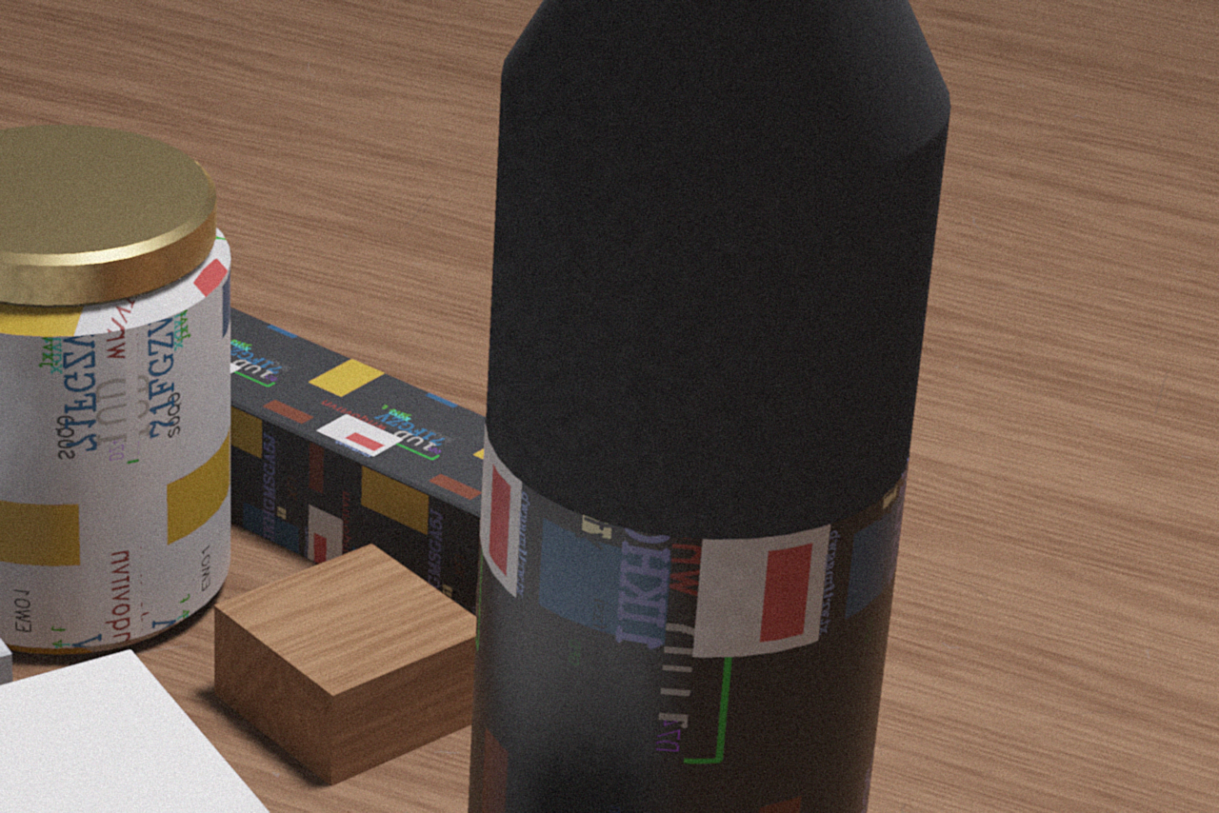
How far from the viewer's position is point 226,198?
43.26 inches

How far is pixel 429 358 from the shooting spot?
39.63 inches

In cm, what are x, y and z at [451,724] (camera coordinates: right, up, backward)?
(-4.1, -8.3, -82.8)

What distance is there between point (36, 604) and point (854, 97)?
33.0 cm

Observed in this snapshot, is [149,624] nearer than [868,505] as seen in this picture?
No

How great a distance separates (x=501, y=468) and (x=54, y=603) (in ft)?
0.75

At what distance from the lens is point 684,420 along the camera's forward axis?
611 millimetres

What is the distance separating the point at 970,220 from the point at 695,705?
1.652ft

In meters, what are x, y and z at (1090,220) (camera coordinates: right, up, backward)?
(0.169, 0.065, -1.124)

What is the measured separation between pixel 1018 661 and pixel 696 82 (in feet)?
1.08

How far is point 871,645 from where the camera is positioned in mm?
662

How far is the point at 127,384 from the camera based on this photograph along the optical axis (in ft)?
2.66

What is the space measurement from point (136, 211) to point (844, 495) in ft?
0.85

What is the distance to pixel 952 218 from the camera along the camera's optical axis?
1118 millimetres

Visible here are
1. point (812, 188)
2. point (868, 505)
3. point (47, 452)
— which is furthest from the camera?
point (47, 452)

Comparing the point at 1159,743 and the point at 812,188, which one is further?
the point at 1159,743

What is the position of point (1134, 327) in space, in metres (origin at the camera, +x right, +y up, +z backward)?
(0.173, 0.026, -1.054)

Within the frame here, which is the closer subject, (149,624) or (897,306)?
(897,306)

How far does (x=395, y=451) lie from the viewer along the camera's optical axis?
0.88 m

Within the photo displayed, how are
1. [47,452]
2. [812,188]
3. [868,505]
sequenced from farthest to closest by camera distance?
[47,452], [868,505], [812,188]

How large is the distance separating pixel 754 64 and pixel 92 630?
327 millimetres

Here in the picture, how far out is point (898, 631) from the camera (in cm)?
88.4

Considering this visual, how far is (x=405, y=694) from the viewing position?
0.81 meters
